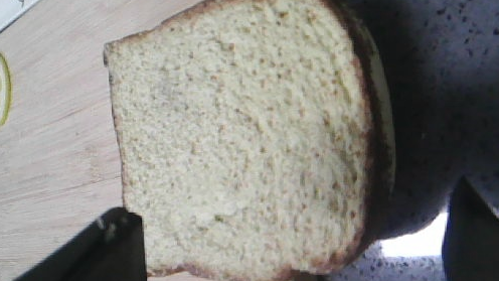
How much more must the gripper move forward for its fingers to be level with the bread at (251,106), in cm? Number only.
7.6
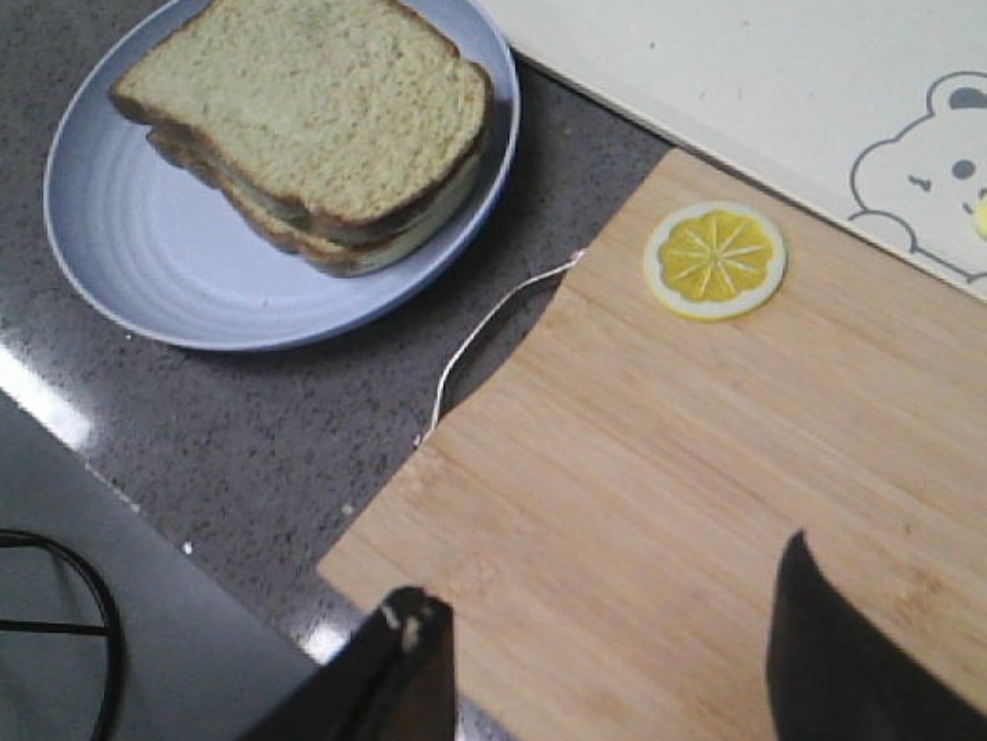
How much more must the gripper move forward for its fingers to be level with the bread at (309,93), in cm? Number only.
32.1
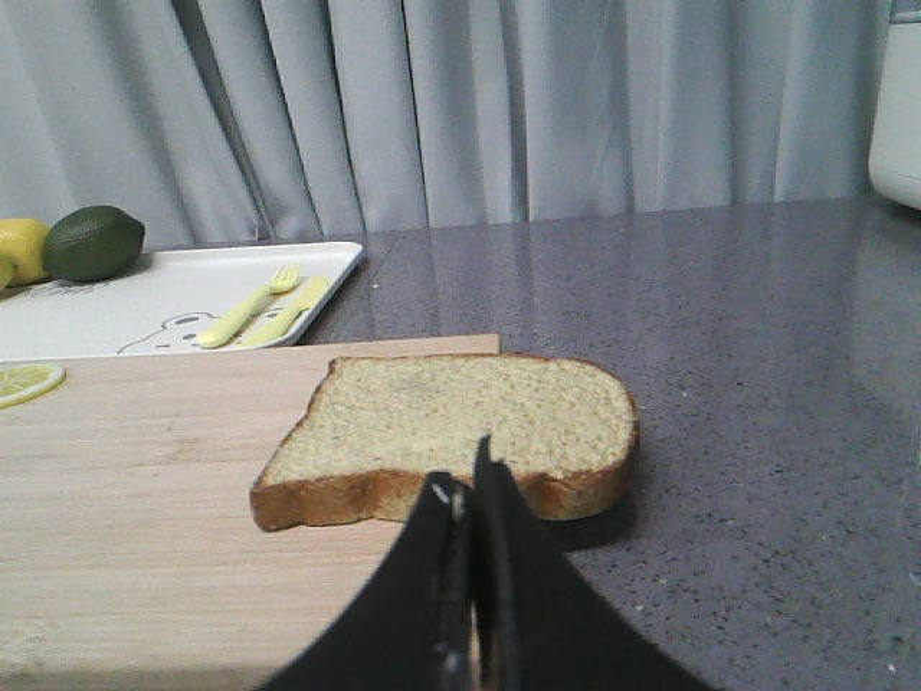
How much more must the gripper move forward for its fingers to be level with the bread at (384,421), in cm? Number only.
16.1
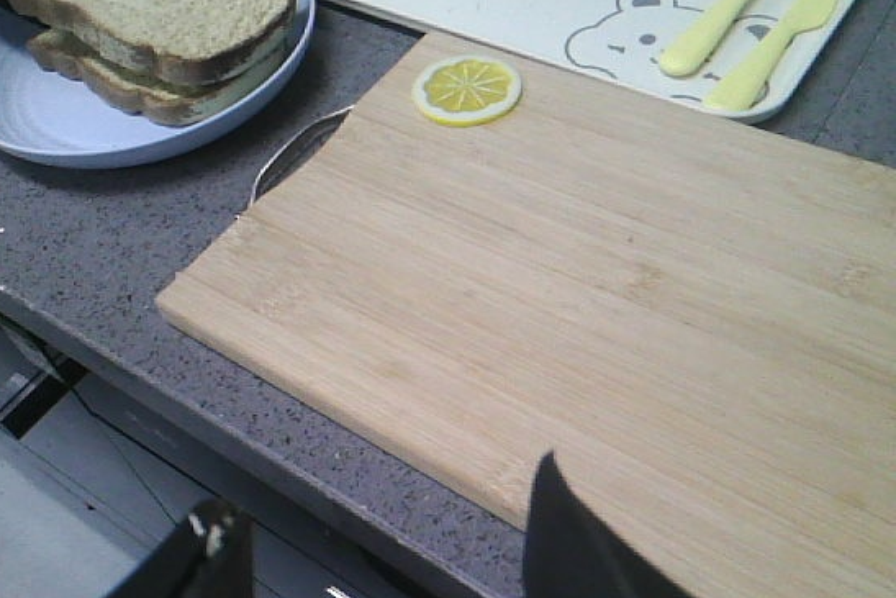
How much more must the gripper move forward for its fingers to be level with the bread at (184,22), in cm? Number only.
38.1
